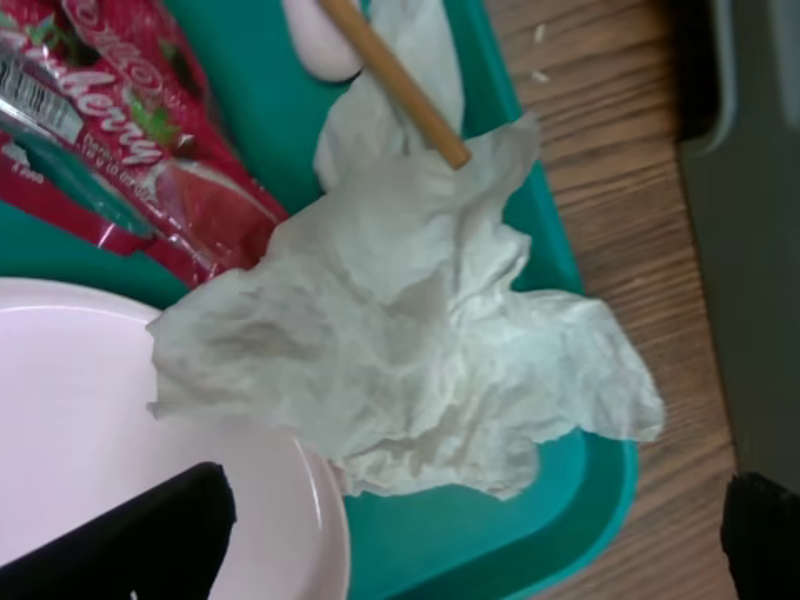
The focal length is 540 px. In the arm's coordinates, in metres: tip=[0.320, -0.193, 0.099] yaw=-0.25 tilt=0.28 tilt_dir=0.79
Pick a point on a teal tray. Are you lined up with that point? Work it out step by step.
Teal tray: pixel (450, 542)
Going straight down, the gripper lands at: (442, 361)
Offset right in the image ≈ 0.006 m
Offset up in the image ≈ -0.087 m
Image right, in the arm's axes = (cos(yaw), sin(yaw)) = (cos(-0.25), sin(-0.25)) = (0.969, -0.247)
Image up, in the arm's axes = (-sin(yaw), cos(yaw)) = (0.247, 0.969)
Move = offset right × image right + offset up × image up = 0.006 × (0.969, -0.247) + (-0.087) × (0.247, 0.969) = (-0.016, -0.086) m
Target = tip + move = (0.320, -0.193) + (-0.016, -0.086) = (0.304, -0.279) m
Length of the move = √((-0.016)² + (-0.086)²) = 0.087 m
Lined up (within 0.02 m)? 0.087 ≥ 0.02, so no
